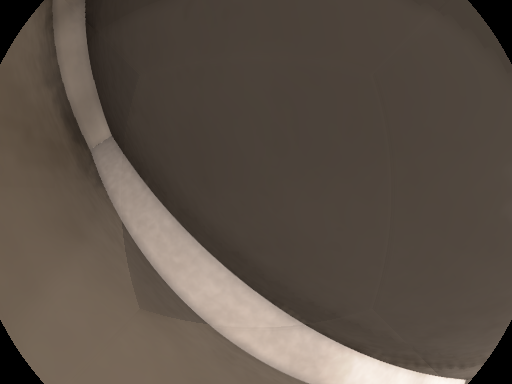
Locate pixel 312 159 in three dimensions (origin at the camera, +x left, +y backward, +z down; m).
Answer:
(-0.043, -0.124, -0.025)

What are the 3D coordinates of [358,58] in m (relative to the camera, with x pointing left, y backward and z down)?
(-0.055, -0.061, -0.072)

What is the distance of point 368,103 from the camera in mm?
74

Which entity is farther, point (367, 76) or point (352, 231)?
point (352, 231)

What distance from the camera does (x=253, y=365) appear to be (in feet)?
1.076

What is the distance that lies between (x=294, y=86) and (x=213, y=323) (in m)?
0.733

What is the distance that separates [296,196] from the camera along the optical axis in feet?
0.522

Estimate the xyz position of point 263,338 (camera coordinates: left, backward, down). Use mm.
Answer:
(-29, -501, 571)

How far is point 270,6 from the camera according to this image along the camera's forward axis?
0.208 ft

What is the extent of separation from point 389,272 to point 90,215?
0.558 meters

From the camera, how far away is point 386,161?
0.086m

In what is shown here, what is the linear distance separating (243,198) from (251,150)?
3.15 inches

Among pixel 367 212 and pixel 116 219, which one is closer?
pixel 367 212

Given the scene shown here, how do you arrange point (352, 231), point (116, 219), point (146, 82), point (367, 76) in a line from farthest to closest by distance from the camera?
point (116, 219) > point (146, 82) > point (352, 231) > point (367, 76)

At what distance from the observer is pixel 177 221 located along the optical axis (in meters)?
0.747

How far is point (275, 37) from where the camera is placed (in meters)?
0.079

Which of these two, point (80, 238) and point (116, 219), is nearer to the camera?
point (80, 238)

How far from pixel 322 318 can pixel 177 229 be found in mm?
677

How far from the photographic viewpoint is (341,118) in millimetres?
91

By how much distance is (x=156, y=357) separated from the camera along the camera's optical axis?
10.9 centimetres

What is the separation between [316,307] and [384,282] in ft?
0.801

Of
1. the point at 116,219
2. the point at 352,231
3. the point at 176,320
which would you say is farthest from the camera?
the point at 116,219

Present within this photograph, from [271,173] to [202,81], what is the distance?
0.116 m
